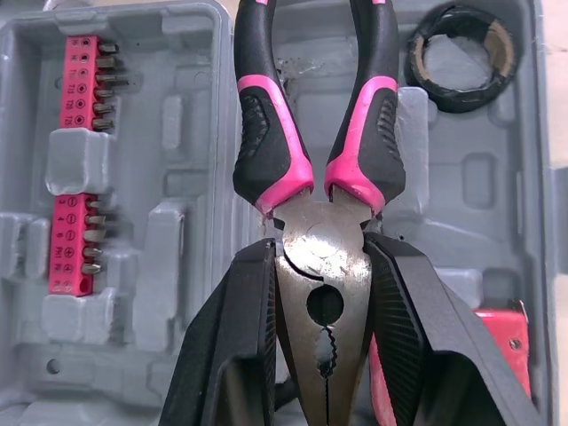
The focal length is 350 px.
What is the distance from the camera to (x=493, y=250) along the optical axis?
0.142 metres

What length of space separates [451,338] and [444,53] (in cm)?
13.8

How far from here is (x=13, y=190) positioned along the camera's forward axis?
0.170 m

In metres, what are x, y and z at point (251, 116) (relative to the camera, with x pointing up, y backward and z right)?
(0.027, -0.098, -0.010)

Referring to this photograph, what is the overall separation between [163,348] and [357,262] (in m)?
0.106

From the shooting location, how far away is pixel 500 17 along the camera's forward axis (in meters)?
0.147

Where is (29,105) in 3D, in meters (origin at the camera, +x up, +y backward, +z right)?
(0.055, -0.178, -0.132)

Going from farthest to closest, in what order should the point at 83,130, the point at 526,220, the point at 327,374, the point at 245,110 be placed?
the point at 83,130 → the point at 526,220 → the point at 245,110 → the point at 327,374

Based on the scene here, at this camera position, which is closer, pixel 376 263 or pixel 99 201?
pixel 376 263

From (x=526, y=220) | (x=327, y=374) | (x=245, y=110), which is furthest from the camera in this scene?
(x=526, y=220)

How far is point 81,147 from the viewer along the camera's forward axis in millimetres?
160

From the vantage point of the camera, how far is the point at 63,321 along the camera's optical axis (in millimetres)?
155

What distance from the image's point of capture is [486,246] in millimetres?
142

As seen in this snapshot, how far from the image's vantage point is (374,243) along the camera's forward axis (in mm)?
87

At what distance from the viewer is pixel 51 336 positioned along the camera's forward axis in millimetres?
155

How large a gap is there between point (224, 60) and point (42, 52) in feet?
0.338

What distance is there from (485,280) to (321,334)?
0.311 ft

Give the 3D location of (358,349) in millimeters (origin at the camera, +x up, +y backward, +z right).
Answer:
(-32, -80, 17)

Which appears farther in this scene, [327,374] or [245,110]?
[245,110]

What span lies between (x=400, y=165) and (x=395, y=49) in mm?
40

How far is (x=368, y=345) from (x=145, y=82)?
6.34 inches

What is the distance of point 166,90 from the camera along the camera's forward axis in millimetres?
171

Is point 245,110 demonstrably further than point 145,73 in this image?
No
